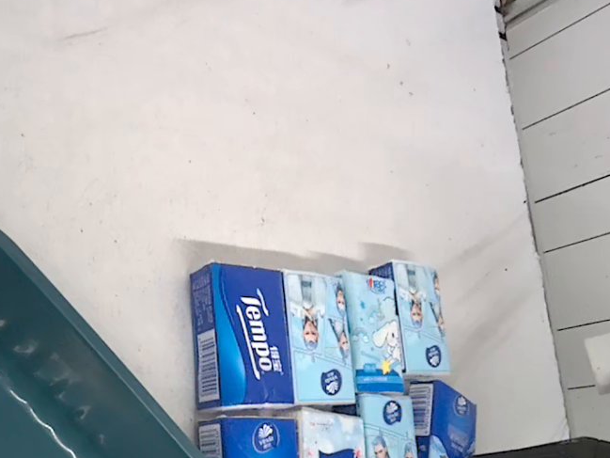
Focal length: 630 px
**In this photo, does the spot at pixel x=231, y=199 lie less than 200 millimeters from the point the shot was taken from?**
no

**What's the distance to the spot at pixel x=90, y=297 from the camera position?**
Depth: 30.4 centimeters.

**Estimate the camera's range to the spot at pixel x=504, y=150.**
The camera is 70.7 centimeters from the spot at pixel x=504, y=150.

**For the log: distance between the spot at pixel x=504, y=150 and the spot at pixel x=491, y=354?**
They're about 21.0 centimeters apart.

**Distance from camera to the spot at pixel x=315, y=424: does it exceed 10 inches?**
yes

